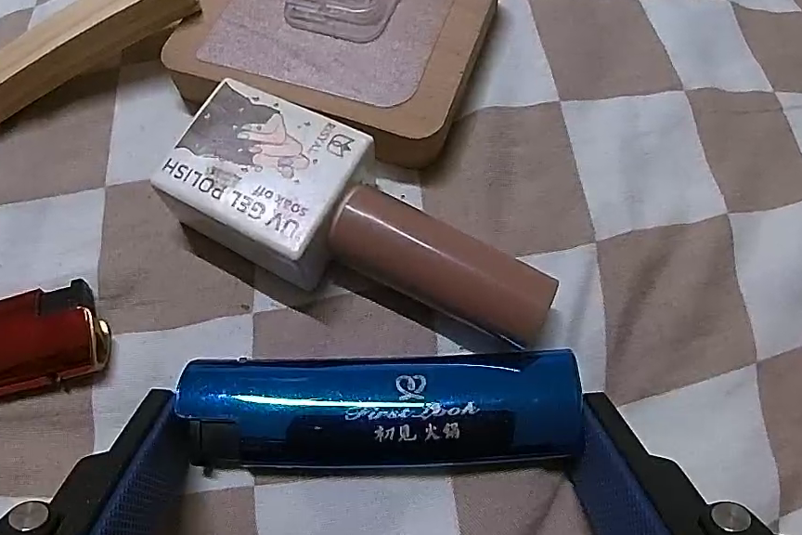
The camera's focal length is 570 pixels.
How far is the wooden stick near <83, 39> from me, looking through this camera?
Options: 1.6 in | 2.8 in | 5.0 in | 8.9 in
5.0 in
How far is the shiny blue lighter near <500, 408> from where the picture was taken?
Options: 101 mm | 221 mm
101 mm
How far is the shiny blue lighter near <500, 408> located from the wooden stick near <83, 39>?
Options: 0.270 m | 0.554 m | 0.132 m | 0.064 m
0.132 m
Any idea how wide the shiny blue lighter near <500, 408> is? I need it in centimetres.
2.1 cm
